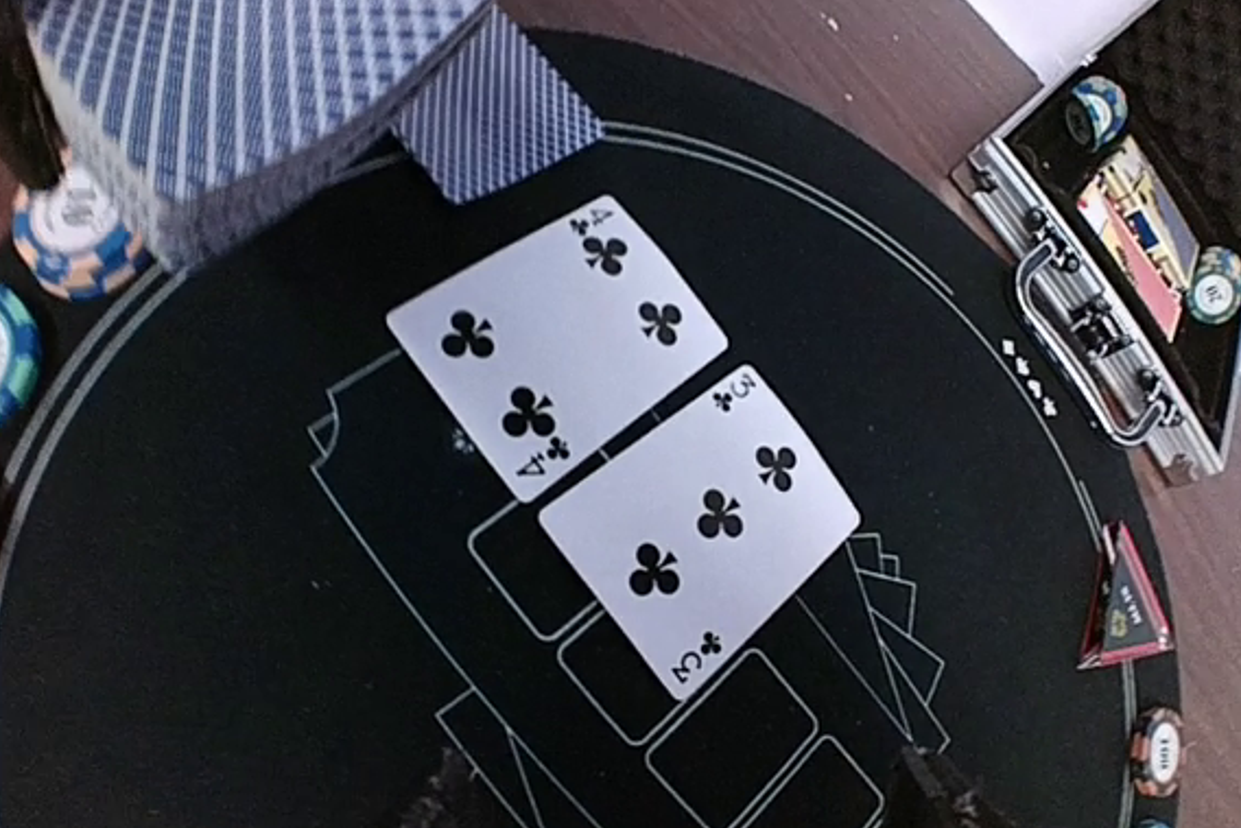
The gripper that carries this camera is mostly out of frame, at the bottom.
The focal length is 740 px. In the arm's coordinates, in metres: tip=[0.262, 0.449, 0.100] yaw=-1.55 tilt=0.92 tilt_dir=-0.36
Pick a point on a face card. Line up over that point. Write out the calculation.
Face card: at (722, 510)
Spot straight below the gripper: (538, 761)
Offset right in the image ≈ 0.050 m
Offset up in the image ≈ 0.069 m
Image right, in the arm's axes = (cos(yaw), sin(yaw)) = (cos(-1.55), sin(-1.55)) = (0.021, -1.000)
Image up, in the arm's axes = (-sin(yaw), cos(yaw)) = (1.000, 0.021)
Move = offset right × image right + offset up × image up = 0.050 × (0.021, -1.000) + 0.069 × (1.000, 0.021) = (0.070, -0.049) m
Goal = tip + move = (0.262, 0.449) + (0.070, -0.049) = (0.332, 0.400) m
Distance to move = √(0.070² + (-0.049)²) = 0.085 m
Lined up already (within 0.02 m)? 0.085 ≥ 0.02, so no
